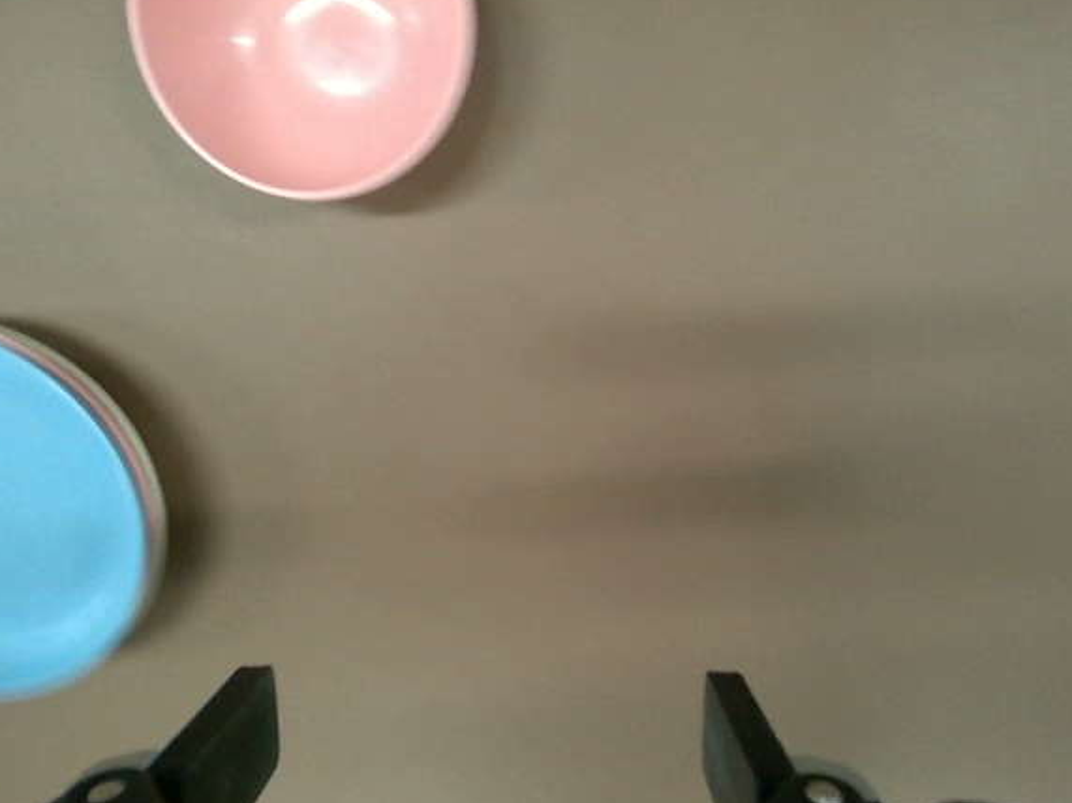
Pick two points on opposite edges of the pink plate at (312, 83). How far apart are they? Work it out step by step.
Real span ≈ 13.7 cm
Opposite edges: (147, 86), (466, 86)
Span in the image = 466 - 147 = 319 px
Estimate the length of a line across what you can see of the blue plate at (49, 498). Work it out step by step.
Real span ≈ 18.5 cm
Opposite edges: (51, 353), (51, 687)
Span in the image = 687 - 353 = 334 px
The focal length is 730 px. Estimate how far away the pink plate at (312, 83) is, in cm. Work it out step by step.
Distance = focal length × real span / span in the image = 730 × 13.7 / 319 = 31.4 cm
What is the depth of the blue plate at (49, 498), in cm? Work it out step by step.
Distance = focal length × real span / span in the image = 730 × 18.5 / 334 = 40.4 cm
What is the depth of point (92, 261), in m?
0.369
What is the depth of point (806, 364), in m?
0.375
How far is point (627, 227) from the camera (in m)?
0.361
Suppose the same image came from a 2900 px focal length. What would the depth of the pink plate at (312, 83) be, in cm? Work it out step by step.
Distance = focal length × real span / span in the image = 2900 × 13.7 / 319 = 124.5 cm
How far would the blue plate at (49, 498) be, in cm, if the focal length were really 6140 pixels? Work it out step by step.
Distance = focal length × real span / span in the image = 6140 × 18.5 / 334 = 340.1 cm
